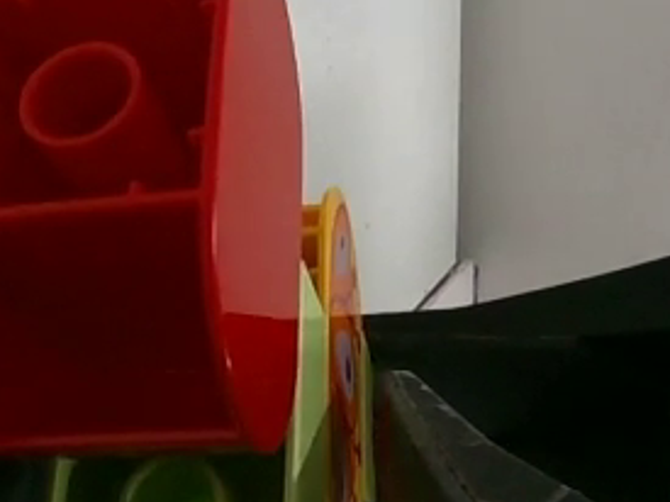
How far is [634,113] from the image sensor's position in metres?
0.743

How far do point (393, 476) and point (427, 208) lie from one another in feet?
1.825

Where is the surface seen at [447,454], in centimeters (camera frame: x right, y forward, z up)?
(1.2, 10.7, -2.3)

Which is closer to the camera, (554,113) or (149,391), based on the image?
(149,391)

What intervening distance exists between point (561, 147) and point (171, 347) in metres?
0.704

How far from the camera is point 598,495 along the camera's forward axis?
0.675 ft

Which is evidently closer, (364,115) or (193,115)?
(193,115)

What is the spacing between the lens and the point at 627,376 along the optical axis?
20.1 cm

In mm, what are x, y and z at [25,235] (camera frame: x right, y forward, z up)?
(-29, 87, 1)

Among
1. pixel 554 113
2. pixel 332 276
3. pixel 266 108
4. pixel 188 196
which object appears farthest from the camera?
pixel 554 113

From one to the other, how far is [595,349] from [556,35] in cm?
59.7

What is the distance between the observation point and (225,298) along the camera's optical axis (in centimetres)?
8.5

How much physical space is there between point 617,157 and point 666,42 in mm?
91

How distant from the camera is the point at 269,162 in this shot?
0.347 ft

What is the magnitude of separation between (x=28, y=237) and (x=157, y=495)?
4.4cm

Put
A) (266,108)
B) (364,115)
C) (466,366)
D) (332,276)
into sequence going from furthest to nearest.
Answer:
(364,115)
(466,366)
(332,276)
(266,108)

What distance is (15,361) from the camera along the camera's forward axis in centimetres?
9.7

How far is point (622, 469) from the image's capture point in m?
0.204

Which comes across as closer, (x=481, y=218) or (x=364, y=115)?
(x=364, y=115)

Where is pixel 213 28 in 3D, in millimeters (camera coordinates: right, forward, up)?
(-13, 98, 23)

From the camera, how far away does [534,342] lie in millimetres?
191

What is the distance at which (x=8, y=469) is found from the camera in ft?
0.353

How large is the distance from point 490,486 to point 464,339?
95mm
